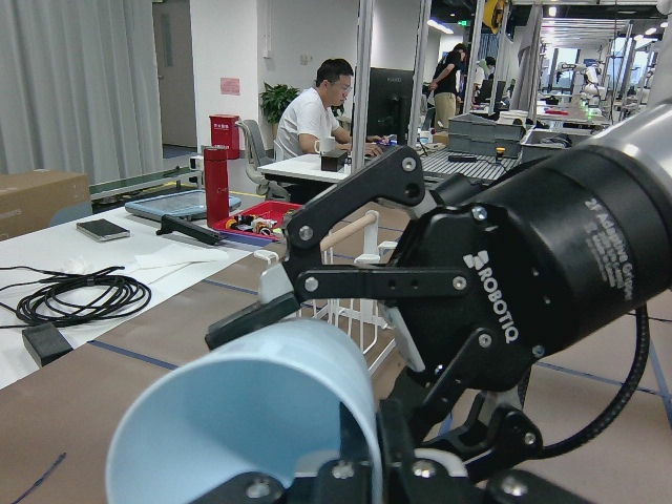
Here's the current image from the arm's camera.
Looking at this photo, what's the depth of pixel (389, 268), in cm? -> 18.6cm.
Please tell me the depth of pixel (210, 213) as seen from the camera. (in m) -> 1.343m.
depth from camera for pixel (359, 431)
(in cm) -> 13.4cm.
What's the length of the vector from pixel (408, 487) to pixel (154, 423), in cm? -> 10.0cm.
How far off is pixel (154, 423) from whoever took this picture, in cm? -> 16.9cm.
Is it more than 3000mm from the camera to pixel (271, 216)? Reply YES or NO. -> NO.
